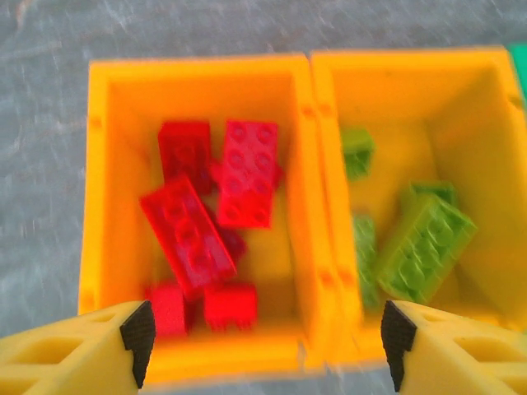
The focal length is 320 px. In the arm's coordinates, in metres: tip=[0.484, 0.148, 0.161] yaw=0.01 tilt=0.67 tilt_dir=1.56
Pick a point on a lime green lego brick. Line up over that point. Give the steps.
Lime green lego brick: pixel (432, 234)
Spot straight below the gripper: (263, 287)
Gap right in the image ≈ 0.106 m
Gap up in the image ≈ 0.034 m
Image right, in the arm's axes = (cos(yaw), sin(yaw)) = (cos(0.01), sin(0.01)) = (1.000, 0.010)
Image up, in the arm's axes = (-sin(yaw), cos(yaw)) = (-0.010, 1.000)
Move = gap right × image right + gap up × image up = 0.106 × (1.000, 0.010) + 0.034 × (-0.010, 1.000) = (0.106, 0.035) m
New position = tip + move = (0.484, 0.148) + (0.106, 0.035) = (0.590, 0.183) m
Distance to move = √(0.106² + 0.035²) = 0.112 m
Lined up to begin with (within 0.02 m)? 0.112 ≥ 0.02, so no
